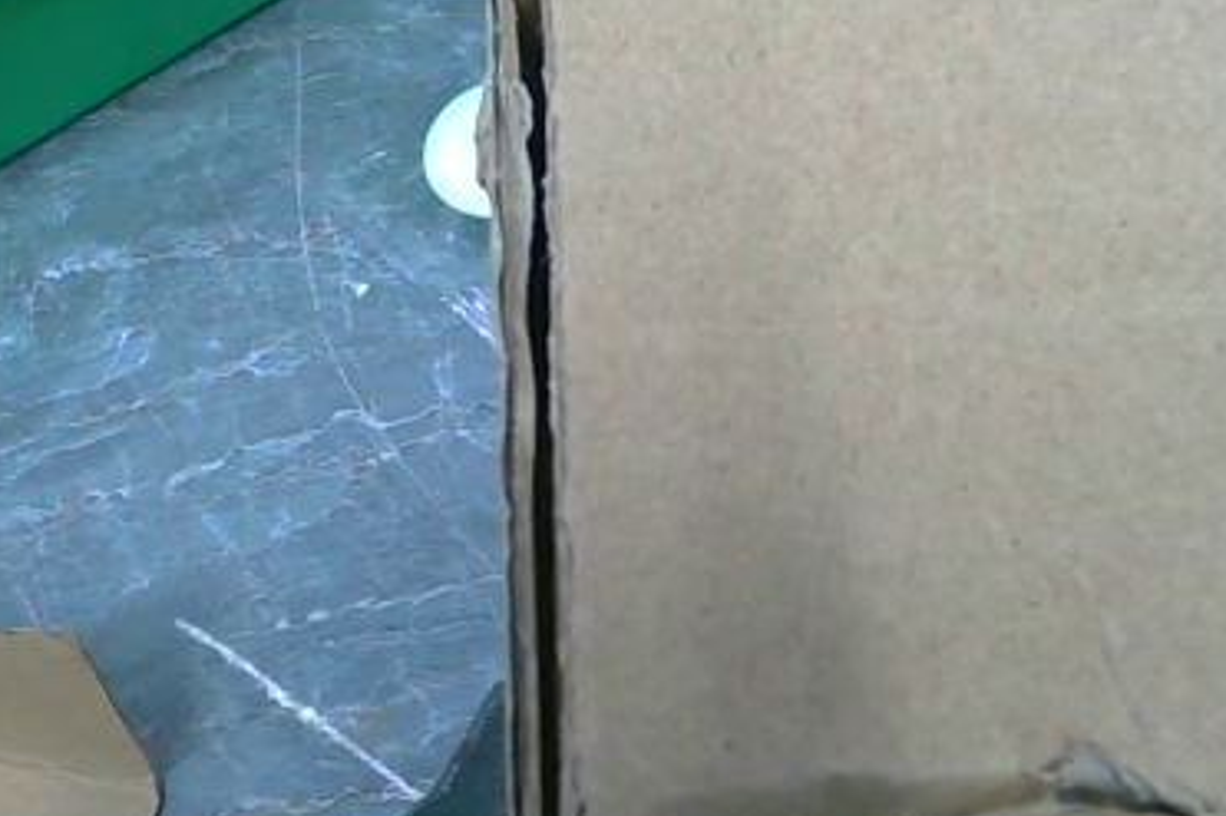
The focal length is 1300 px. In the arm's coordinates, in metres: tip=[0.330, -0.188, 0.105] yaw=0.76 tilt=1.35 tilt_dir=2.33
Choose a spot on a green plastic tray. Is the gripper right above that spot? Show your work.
Green plastic tray: pixel (14, 54)
Going straight down, the gripper lands at: (571, 720)
Gap right in the picture ≈ -0.123 m
Gap up in the picture ≈ 0.175 m
Picture right, in the arm's axes = (cos(yaw), sin(yaw)) = (cos(0.76), sin(0.76)) = (0.725, 0.689)
Picture up, in the arm's axes = (-sin(yaw), cos(yaw)) = (-0.689, 0.725)
Move = gap right × picture right + gap up × picture up = -0.123 × (0.725, 0.689) + 0.175 × (-0.689, 0.725) = (-0.210, 0.042) m
New position = tip + move = (0.330, -0.188) + (-0.210, 0.042) = (0.120, -0.146) m
Length of the move = √((-0.210)² + 0.042²) = 0.214 m
Lined up (within 0.02 m)? 0.214 ≥ 0.02, so no
